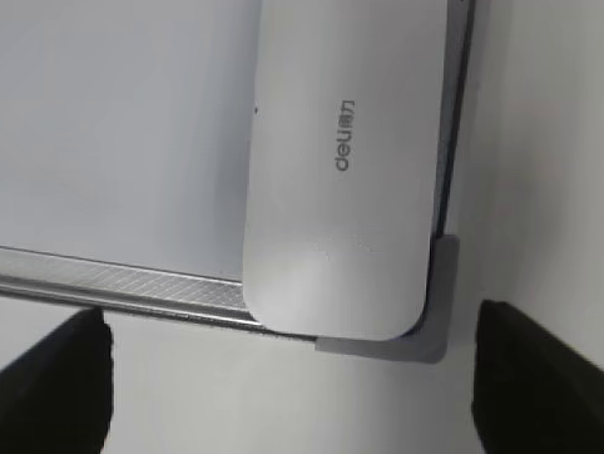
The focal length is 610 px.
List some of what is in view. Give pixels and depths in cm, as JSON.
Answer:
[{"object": "eraser", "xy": [345, 142], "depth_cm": 22.3}]

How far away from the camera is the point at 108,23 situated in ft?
0.782

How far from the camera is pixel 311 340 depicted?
24.2 centimetres

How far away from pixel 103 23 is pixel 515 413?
0.681 ft

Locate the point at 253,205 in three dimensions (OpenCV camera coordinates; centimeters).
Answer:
(-1.7, -0.8, 22.2)

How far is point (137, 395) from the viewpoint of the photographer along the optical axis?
246 millimetres

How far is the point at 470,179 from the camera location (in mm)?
238

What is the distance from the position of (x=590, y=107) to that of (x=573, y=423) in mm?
183

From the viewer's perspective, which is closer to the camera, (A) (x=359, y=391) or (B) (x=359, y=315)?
(B) (x=359, y=315)

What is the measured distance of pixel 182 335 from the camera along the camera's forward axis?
0.245m

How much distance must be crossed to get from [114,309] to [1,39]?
0.114 m

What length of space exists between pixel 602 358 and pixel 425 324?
0.072 metres

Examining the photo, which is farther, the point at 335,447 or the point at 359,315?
the point at 335,447

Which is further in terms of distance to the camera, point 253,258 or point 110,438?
point 110,438

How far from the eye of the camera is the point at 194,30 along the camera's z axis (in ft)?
0.779

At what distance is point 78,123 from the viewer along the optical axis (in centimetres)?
24.0

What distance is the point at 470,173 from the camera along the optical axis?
0.238 meters

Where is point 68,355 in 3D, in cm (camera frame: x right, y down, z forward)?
(-3.7, 2.0, 9.8)
